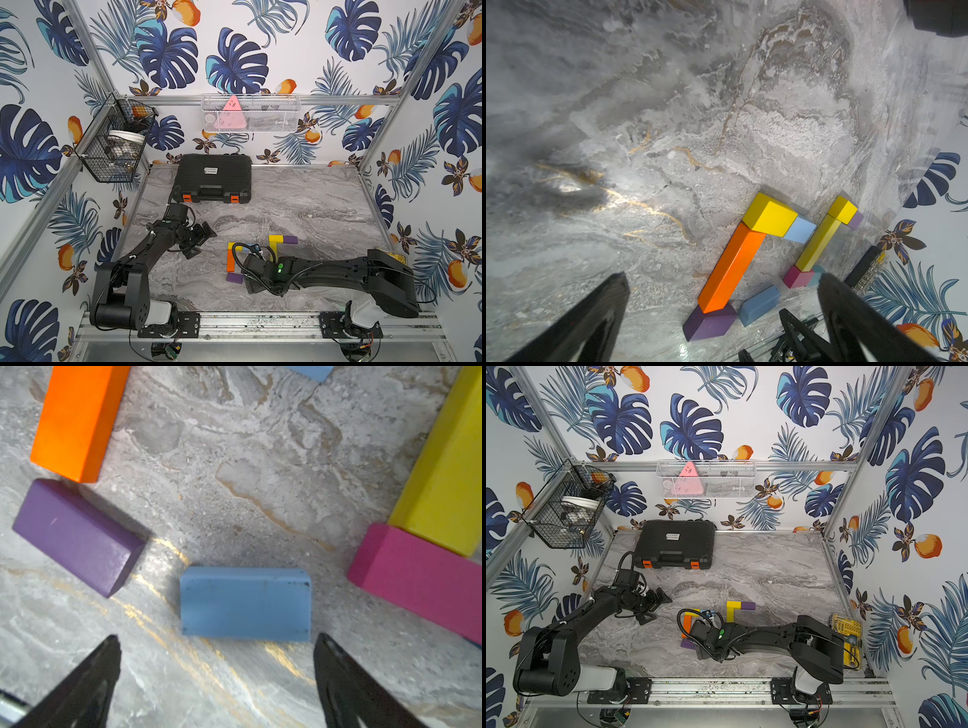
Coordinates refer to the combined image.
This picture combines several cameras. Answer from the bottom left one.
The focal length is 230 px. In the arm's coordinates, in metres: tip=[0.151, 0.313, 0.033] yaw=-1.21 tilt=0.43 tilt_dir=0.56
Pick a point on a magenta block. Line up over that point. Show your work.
Magenta block: pixel (436, 582)
Spot straight below the gripper: (223, 631)
Gap right in the image ≈ 0.090 m
Gap up in the image ≈ 0.026 m
Image right, in the arm's axes = (cos(yaw), sin(yaw)) = (cos(-1.21), sin(-1.21)) = (0.353, -0.936)
Image up, in the arm's axes = (-sin(yaw), cos(yaw)) = (0.936, 0.353)
Move = gap right * image right + gap up * image up = 0.090 * (0.353, -0.936) + 0.026 * (0.936, 0.353) = (0.056, -0.075) m
New position = tip + move = (0.151, 0.313) + (0.056, -0.075) = (0.207, 0.238) m
Distance to move = sqrt(0.056^2 + (-0.075)^2) = 0.094 m
Lined up before the move (within 0.02 m)? 0.094 >= 0.02, so no
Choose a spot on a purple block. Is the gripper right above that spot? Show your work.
Purple block: pixel (76, 536)
Spot straight below the gripper: (223, 631)
Gap right in the image ≈ -0.073 m
Gap up in the image ≈ 0.039 m
Image right, in the arm's axes = (cos(yaw), sin(yaw)) = (cos(-1.21), sin(-1.21)) = (0.353, -0.936)
Image up, in the arm's axes = (-sin(yaw), cos(yaw)) = (0.936, 0.353)
Move = gap right * image right + gap up * image up = -0.073 * (0.353, -0.936) + 0.039 * (0.936, 0.353) = (0.011, 0.082) m
New position = tip + move = (0.151, 0.313) + (0.011, 0.082) = (0.162, 0.395) m
Distance to move = sqrt(0.011^2 + 0.082^2) = 0.083 m
Lined up (within 0.02 m)? 0.083 >= 0.02, so no
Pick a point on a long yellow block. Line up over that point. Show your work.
Long yellow block: pixel (478, 435)
Spot straight below the gripper: (223, 631)
Gap right in the image ≈ 0.101 m
Gap up in the image ≈ 0.081 m
Image right, in the arm's axes = (cos(yaw), sin(yaw)) = (cos(-1.21), sin(-1.21)) = (0.353, -0.936)
Image up, in the arm's axes = (-sin(yaw), cos(yaw)) = (0.936, 0.353)
Move = gap right * image right + gap up * image up = 0.101 * (0.353, -0.936) + 0.081 * (0.936, 0.353) = (0.111, -0.066) m
New position = tip + move = (0.151, 0.313) + (0.111, -0.066) = (0.262, 0.247) m
Distance to move = sqrt(0.111^2 + (-0.066)^2) = 0.129 m
Lined up before the move (within 0.02 m)? 0.129 >= 0.02, so no
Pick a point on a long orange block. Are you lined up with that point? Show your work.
Long orange block: pixel (89, 395)
Spot straight below the gripper: (223, 631)
Gap right in the image ≈ -0.064 m
Gap up in the image ≈ 0.101 m
Image right, in the arm's axes = (cos(yaw), sin(yaw)) = (cos(-1.21), sin(-1.21)) = (0.353, -0.936)
Image up, in the arm's axes = (-sin(yaw), cos(yaw)) = (0.936, 0.353)
Move = gap right * image right + gap up * image up = -0.064 * (0.353, -0.936) + 0.101 * (0.936, 0.353) = (0.072, 0.096) m
New position = tip + move = (0.151, 0.313) + (0.072, 0.096) = (0.223, 0.409) m
Distance to move = sqrt(0.072^2 + 0.096^2) = 0.120 m
Lined up (within 0.02 m)? 0.120 >= 0.02, so no
